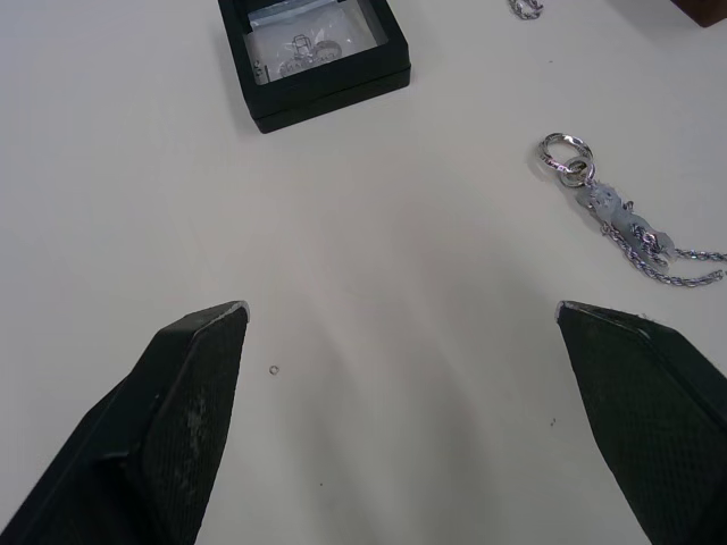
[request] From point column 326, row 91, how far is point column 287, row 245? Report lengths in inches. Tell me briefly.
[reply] Estimated: 3 in.
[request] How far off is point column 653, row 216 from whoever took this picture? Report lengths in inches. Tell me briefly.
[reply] Around 6 in.
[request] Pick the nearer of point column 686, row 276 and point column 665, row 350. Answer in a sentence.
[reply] The closer one is point column 665, row 350.
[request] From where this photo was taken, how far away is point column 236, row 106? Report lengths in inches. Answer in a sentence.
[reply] It's 8 in away.
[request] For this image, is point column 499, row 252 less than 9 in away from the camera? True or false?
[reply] True
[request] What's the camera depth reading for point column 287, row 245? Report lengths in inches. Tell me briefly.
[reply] Roughly 7 in.
